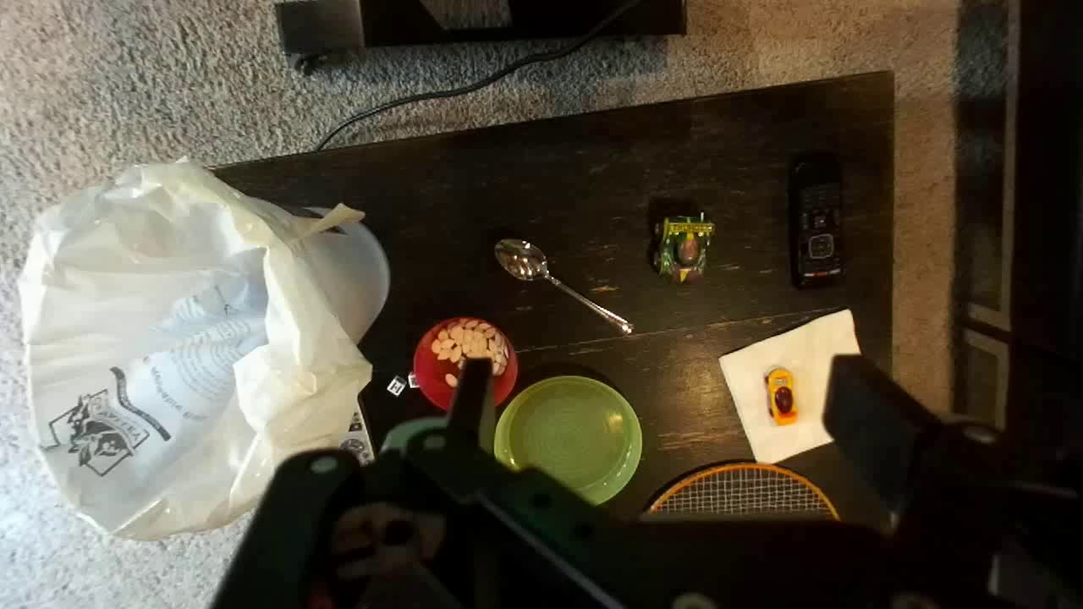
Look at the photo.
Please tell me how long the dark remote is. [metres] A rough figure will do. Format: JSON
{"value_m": 0.15}
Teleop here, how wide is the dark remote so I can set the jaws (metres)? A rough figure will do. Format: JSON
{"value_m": 0.06}
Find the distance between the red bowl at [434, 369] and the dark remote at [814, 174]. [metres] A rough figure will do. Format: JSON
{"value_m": 0.49}
